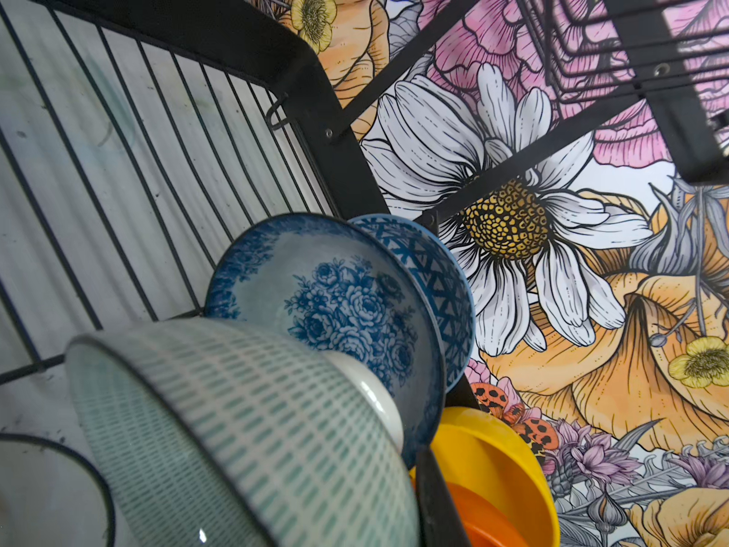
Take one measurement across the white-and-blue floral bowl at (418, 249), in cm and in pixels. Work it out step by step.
Physical size ~ 8.9 cm
Edge pixels: (387, 214), (470, 357)
Size in the image = sqrt((470 - 387)**2 + (357 - 214)**2) = 165 px
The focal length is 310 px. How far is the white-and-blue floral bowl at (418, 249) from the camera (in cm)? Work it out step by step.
Distance from the camera = focal length * physical size / size in the image = 310 * 8.9 / 165 = 16.7 cm
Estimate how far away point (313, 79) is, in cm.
24.2
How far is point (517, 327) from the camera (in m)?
0.376
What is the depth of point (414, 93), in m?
0.323
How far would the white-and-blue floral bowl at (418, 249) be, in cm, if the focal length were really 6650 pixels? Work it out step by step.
Distance from the camera = focal length * physical size / size in the image = 6650 * 8.9 / 165 = 358.7 cm
